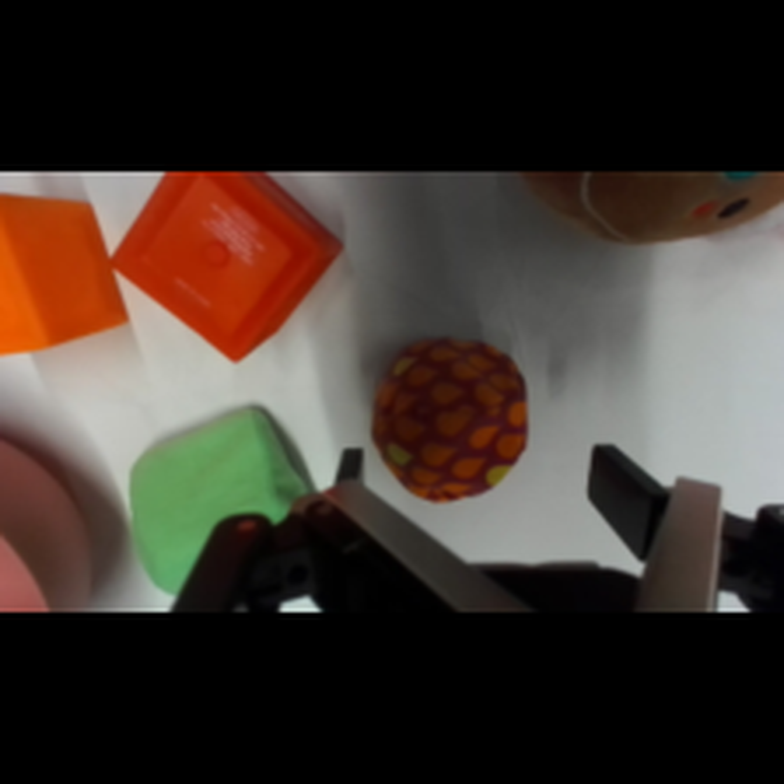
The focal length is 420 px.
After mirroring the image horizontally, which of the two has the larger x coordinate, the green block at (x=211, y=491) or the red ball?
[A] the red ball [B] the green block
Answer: [B]
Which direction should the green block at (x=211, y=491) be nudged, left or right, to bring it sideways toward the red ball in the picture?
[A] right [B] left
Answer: [A]
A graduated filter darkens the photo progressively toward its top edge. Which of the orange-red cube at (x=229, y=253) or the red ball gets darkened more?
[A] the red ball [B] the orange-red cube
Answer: [B]
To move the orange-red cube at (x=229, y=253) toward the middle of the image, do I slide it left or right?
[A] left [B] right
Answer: [B]
